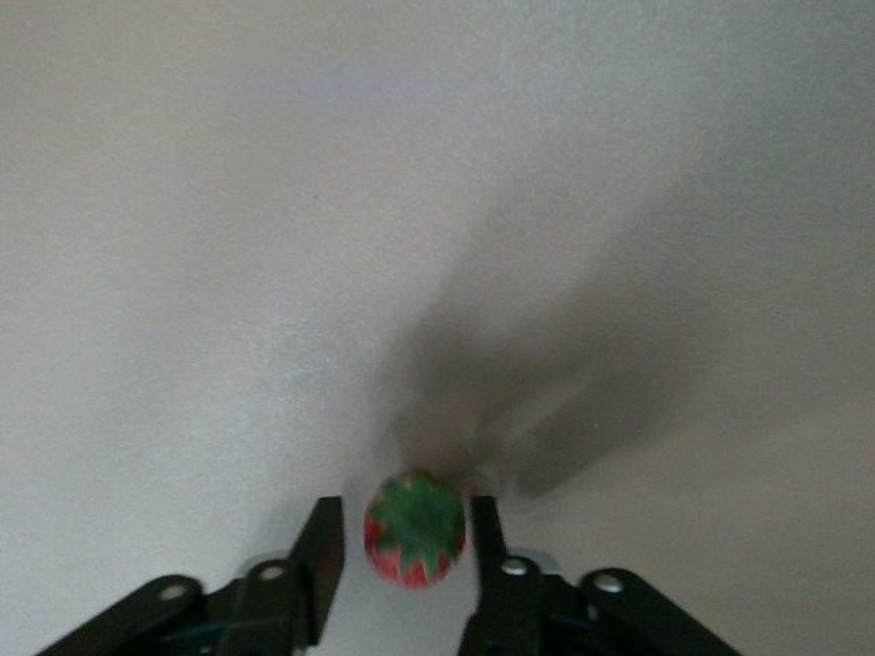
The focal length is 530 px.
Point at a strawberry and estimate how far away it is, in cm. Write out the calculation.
Pixel: (414, 518)
Edge pixels: (385, 578), (442, 483)
Span in the image = sqrt((442 - 385)**2 + (578 - 483)**2) = 111 px
Physical span ~ 3.0 cm
Depth = focal length * physical span / span in the image = 530 * 3.0 / 111 = 14.3 cm
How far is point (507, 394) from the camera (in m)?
0.16
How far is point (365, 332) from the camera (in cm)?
15.9
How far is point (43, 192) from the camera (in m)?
0.16
